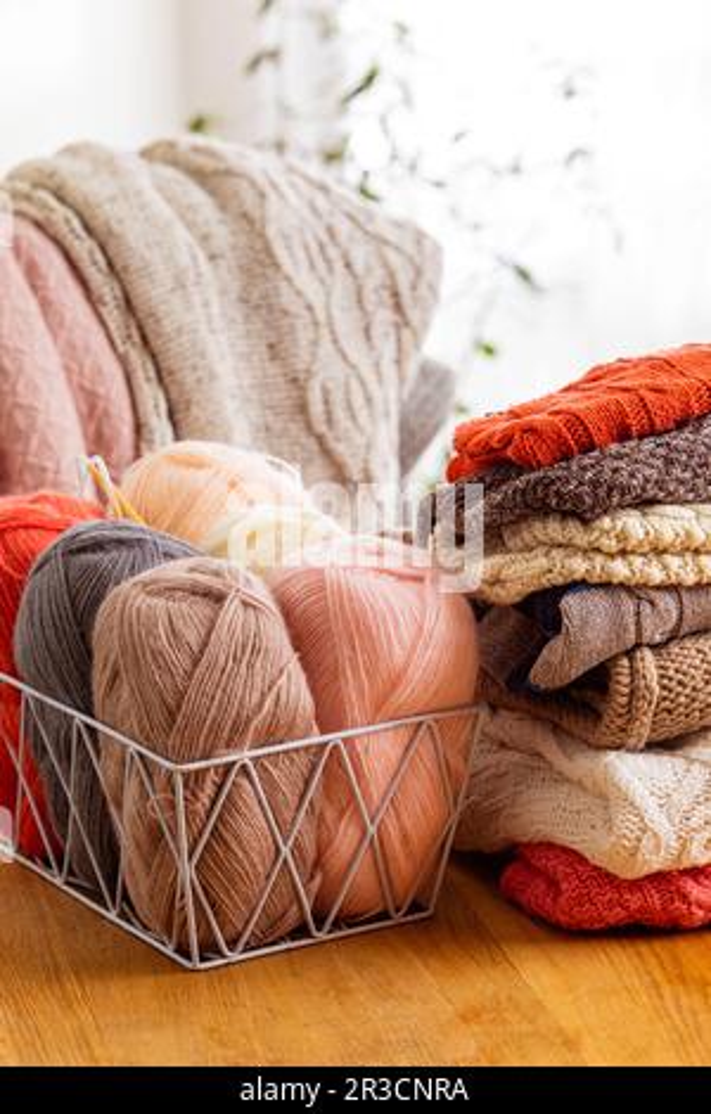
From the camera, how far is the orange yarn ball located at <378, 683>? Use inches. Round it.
The camera is 46 in from the orange yarn ball located at <378, 683>.
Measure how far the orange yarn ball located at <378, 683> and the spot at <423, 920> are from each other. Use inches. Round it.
Roughly 4 in.
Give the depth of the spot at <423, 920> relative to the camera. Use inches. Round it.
That's 48 in.
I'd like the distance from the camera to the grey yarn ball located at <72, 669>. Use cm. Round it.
About 121 cm from the camera.
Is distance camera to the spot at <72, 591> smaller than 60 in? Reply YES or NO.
YES.
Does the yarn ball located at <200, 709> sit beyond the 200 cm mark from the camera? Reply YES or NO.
NO.
